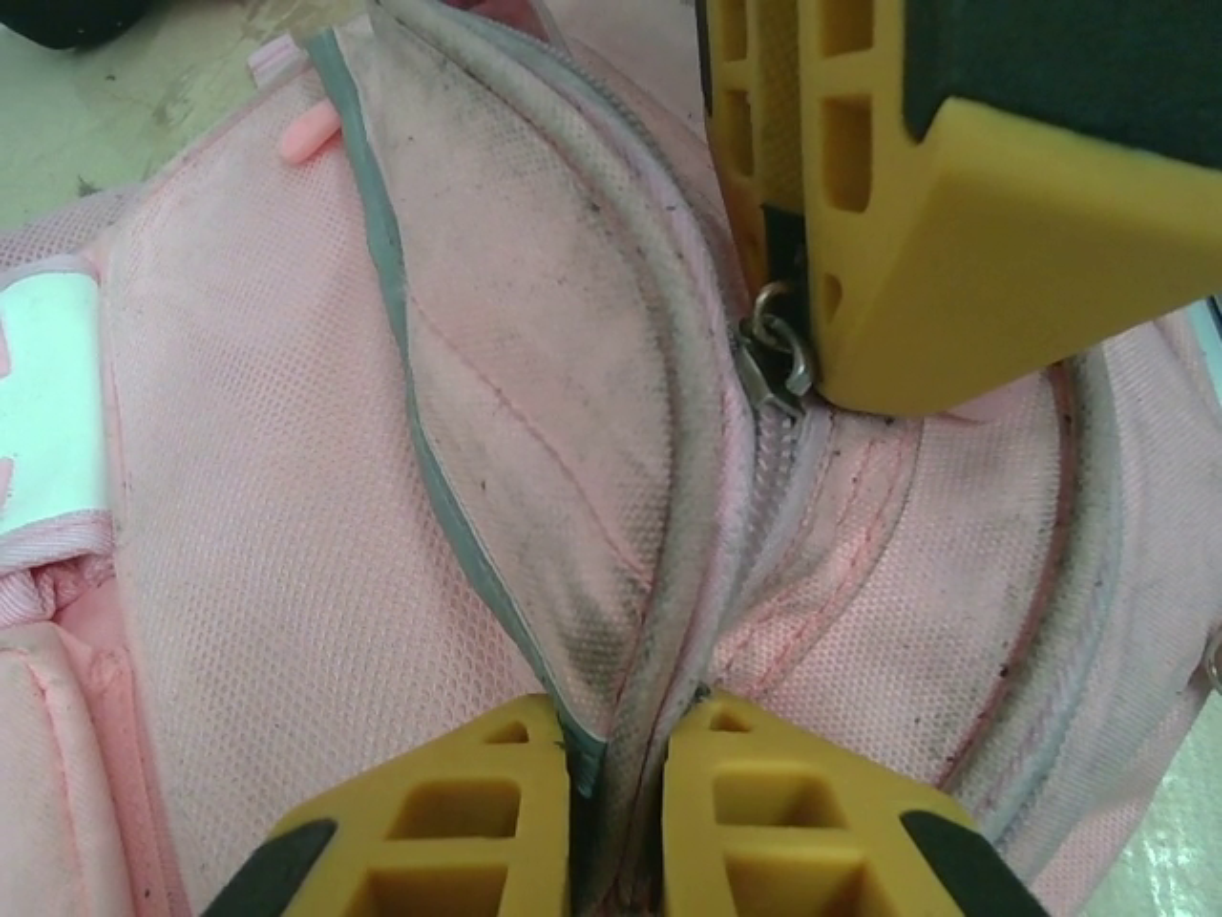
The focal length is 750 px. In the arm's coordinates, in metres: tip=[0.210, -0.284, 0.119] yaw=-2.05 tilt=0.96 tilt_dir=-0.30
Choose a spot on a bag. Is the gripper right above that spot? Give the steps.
Bag: at (434, 453)
Where the gripper would land: (609, 725)
Gap right in the image ≈ -0.023 m
Gap up in the image ≈ 0.035 m
Image right, in the arm's axes = (cos(yaw), sin(yaw)) = (cos(-2.05), sin(-2.05)) = (-0.461, -0.887)
Image up, in the arm's axes = (-sin(yaw), cos(yaw)) = (0.887, -0.461)
Move = gap right * image right + gap up * image up = -0.023 * (-0.461, -0.887) + 0.035 * (0.887, -0.461) = (0.042, 0.004) m
New position = tip + move = (0.210, -0.284) + (0.042, 0.004) = (0.252, -0.280) m
Distance to move = sqrt(0.042^2 + 0.004^2) = 0.042 m
Lined up (within 0.02 m)? 0.042 >= 0.02, so no
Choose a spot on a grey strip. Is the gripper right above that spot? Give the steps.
Grey strip: at (325, 58)
Where the gripper would land: (609, 725)
Gap right in the image ≈ -0.072 m
Gap up in the image ≈ 0.156 m
Image right, in the arm's axes = (cos(yaw), sin(yaw)) = (cos(-2.05), sin(-2.05)) = (-0.461, -0.887)
Image up, in the arm's axes = (-sin(yaw), cos(yaw)) = (0.887, -0.461)
Move = gap right * image right + gap up * image up = -0.072 * (-0.461, -0.887) + 0.156 * (0.887, -0.461) = (0.172, -0.008) m
New position = tip + move = (0.210, -0.284) + (0.172, -0.008) = (0.382, -0.292) m
Distance to move = sqrt(0.172^2 + (-0.008)^2) = 0.172 m
Lined up (within 0.02 m)? 0.172 >= 0.02, so no
